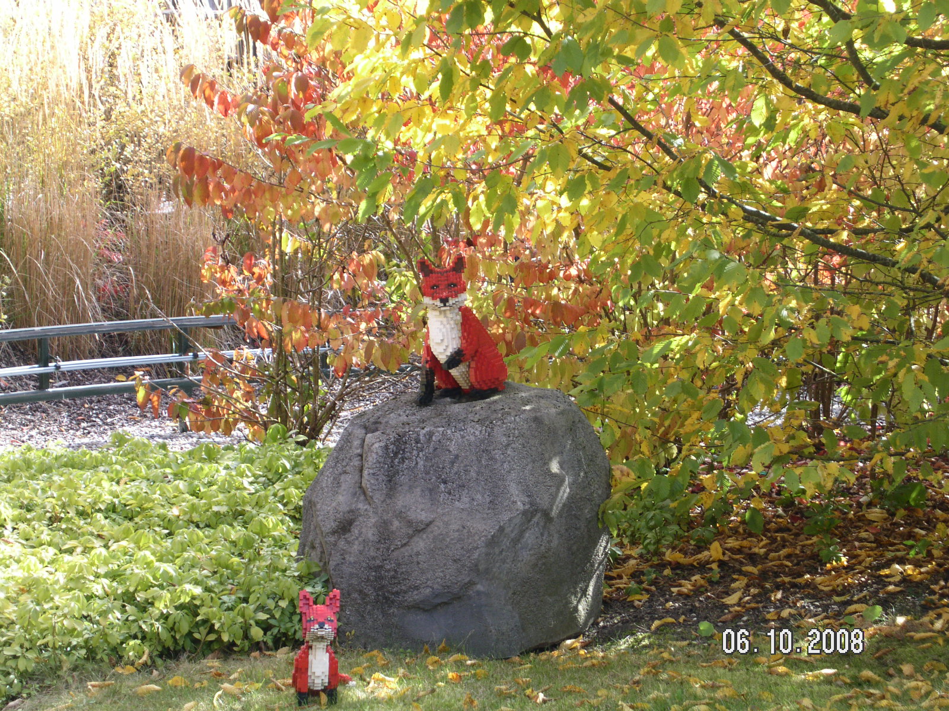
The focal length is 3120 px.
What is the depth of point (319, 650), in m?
7.21
